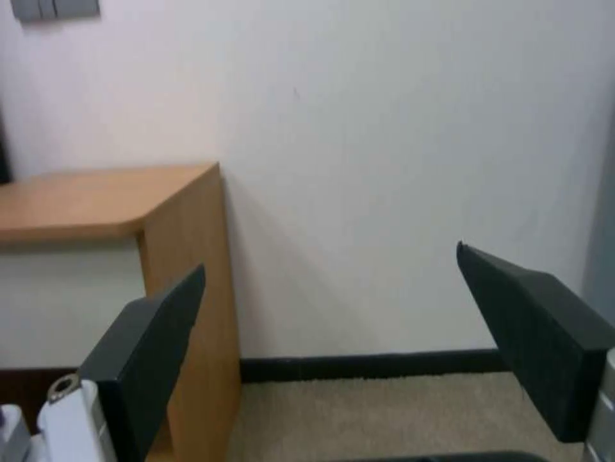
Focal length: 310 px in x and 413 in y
Relative to the camera, the table located at [95, 199] sits at a depth of four hundred seventy-two millimetres.
From the table located at [95, 199] to point [403, 407] it is seven hundred twelve millimetres.
From the look of it, point [318, 381] is eight hundred twenty-seven millimetres from the camera.
Looking through the camera, point [519, 223] is about seven hundred twenty millimetres away.
The range from the camera to point [413, 253] is seven hundred forty-four millimetres.
Seen from the camera, point [339, 367] lies at a depth of eight hundred sixteen millimetres.
Straight-line distance, point [519, 223] to point [339, 367]: five hundred five millimetres.
